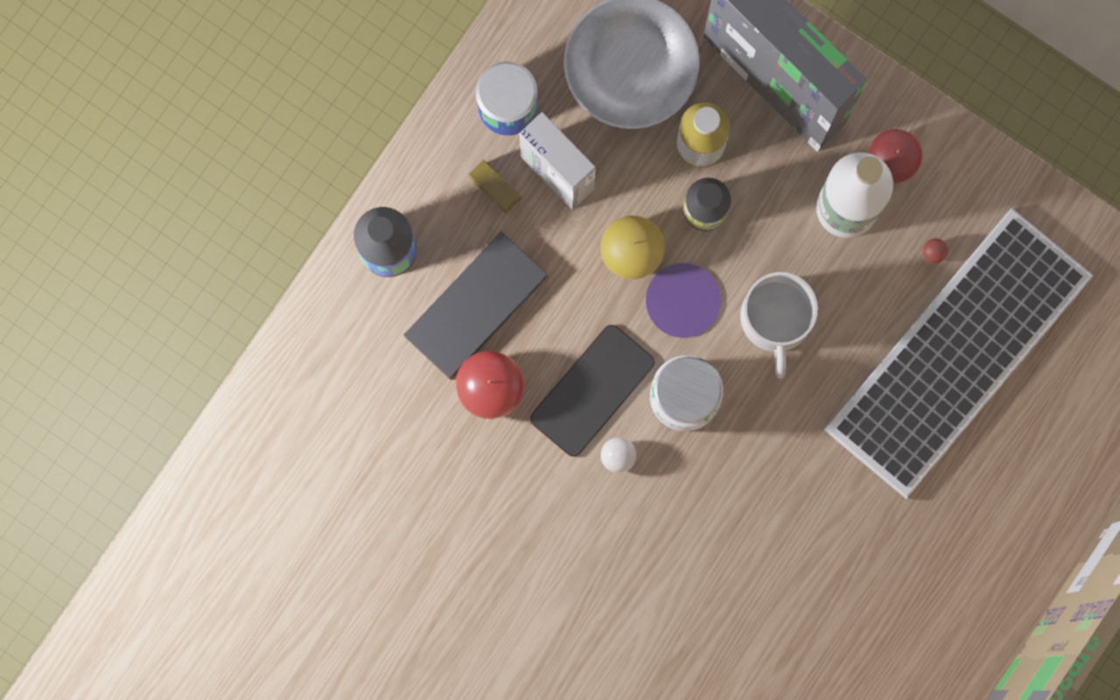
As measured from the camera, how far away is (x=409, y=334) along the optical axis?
4.022 metres

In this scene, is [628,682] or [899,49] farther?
[899,49]

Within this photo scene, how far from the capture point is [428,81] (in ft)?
15.449

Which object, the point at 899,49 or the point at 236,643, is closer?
the point at 236,643

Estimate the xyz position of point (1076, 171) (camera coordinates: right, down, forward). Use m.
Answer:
(0.736, -0.254, 4.694)

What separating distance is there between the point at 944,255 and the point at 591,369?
0.454 m

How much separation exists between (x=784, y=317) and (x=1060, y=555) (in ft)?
1.458

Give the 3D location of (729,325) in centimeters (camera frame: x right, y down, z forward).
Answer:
(20.8, -3.1, 404.9)

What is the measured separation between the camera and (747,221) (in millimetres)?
4061

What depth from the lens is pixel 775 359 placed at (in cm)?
402.2

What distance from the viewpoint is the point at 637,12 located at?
4.066 m

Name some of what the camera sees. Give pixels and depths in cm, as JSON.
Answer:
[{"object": "bottle", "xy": [707, 204], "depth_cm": 394.8}, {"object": "box", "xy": [557, 161], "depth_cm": 388.9}]

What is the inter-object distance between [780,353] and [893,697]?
17.38 inches

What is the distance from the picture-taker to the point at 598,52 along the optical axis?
407.8cm

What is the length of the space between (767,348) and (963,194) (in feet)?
1.024

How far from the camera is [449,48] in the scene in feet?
15.464

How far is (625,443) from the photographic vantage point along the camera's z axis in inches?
157.39
